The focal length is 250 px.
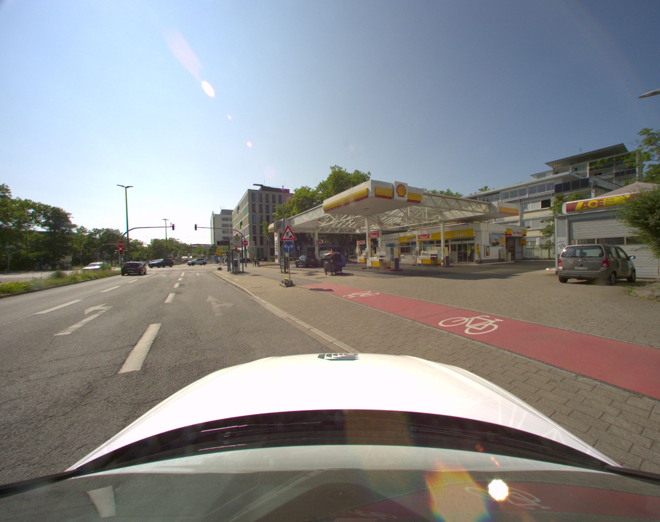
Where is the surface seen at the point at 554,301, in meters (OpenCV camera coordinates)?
(5.73, 1.08, 6.43)

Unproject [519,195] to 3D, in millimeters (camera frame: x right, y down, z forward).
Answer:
(30485, -10454, 40750)

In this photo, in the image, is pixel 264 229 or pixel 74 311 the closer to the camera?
pixel 74 311

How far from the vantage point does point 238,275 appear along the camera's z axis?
21.4 meters

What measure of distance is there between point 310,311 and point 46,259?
80710 millimetres

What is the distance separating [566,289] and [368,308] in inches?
280

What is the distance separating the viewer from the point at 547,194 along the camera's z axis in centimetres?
3541

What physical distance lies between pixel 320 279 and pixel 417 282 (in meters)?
5.78

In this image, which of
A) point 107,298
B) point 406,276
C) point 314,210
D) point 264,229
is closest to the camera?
point 107,298

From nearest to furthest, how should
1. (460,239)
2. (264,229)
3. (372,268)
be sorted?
(372,268)
(460,239)
(264,229)

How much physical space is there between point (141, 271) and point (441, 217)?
111 ft

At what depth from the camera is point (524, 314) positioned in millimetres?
5503

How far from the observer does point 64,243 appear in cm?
5724

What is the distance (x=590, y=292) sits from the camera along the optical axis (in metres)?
7.58

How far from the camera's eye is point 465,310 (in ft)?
19.7

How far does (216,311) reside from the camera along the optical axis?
7.45m

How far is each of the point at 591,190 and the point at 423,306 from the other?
41830 millimetres

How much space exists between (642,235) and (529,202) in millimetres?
37206

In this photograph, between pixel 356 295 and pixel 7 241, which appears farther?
pixel 7 241

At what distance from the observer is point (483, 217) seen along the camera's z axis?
86.7ft

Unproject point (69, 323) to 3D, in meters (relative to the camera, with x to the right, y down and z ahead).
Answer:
(-6.64, 1.58, 6.19)

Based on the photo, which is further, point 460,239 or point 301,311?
point 460,239

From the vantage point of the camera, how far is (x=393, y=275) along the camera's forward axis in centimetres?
1534
